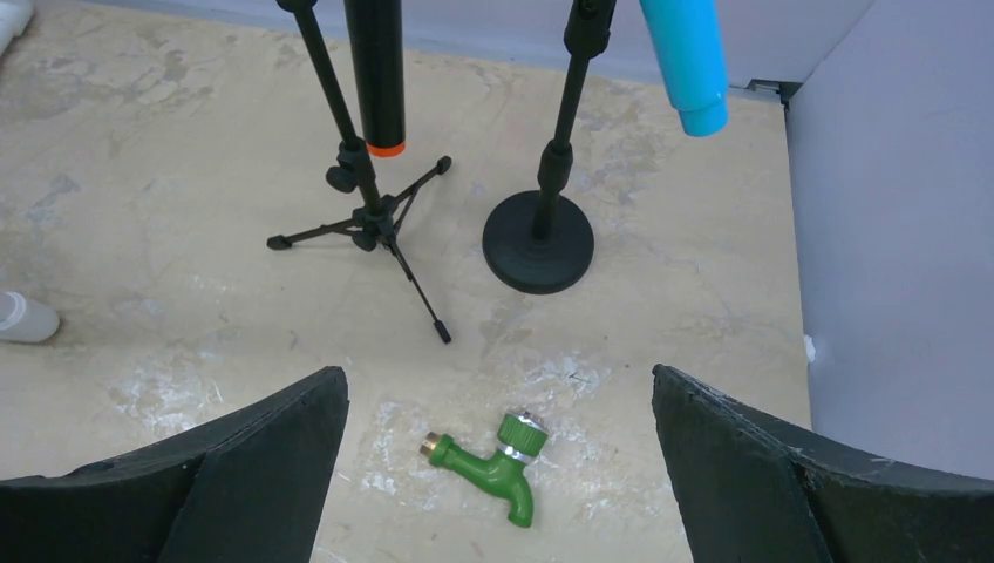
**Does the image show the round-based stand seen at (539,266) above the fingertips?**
Yes.

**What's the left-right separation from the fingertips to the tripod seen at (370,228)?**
About 11.5 centimeters to the left.

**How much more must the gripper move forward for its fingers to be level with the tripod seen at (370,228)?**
Something like 25.8 centimeters.

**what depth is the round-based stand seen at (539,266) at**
Estimated at 48.5 centimeters.

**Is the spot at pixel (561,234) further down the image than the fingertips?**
No.

